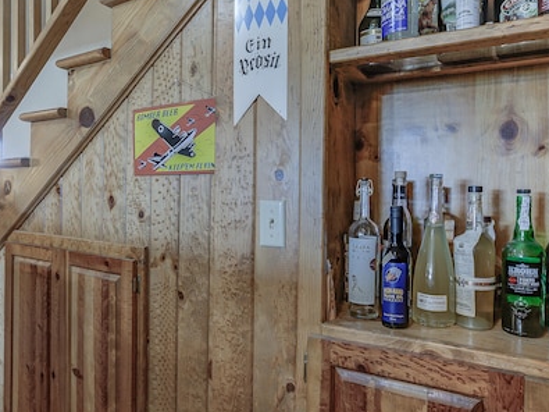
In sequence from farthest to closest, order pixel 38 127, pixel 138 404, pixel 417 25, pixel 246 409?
pixel 38 127 → pixel 138 404 → pixel 246 409 → pixel 417 25

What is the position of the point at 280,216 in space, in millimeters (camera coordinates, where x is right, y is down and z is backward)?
(14, 27, -1157)

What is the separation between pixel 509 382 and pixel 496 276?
0.28 meters

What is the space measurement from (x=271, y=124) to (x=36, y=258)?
4.15ft

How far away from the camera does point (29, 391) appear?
185 cm

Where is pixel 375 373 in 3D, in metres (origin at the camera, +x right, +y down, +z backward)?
(0.23, 0.38, -0.99)

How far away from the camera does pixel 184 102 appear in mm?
1371

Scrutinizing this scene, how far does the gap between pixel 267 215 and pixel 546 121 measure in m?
0.73

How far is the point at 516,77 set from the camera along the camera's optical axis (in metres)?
1.07

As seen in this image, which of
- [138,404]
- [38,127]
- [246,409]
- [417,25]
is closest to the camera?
[417,25]

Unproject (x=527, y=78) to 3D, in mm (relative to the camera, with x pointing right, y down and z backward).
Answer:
(620, -313, -1056)

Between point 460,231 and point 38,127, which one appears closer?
point 460,231

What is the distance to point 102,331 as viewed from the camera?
5.18ft

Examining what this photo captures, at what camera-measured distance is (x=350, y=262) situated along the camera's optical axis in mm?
1106

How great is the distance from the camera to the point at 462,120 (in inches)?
44.3

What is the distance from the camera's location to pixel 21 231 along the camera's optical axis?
189cm

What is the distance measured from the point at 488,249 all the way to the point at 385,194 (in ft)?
1.02

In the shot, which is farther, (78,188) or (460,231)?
(78,188)

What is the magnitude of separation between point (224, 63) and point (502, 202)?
85 cm

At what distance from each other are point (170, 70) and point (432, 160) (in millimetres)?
876

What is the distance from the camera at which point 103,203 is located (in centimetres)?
161

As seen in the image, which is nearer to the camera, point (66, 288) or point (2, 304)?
point (66, 288)

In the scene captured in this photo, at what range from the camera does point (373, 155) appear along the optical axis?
48.8 inches
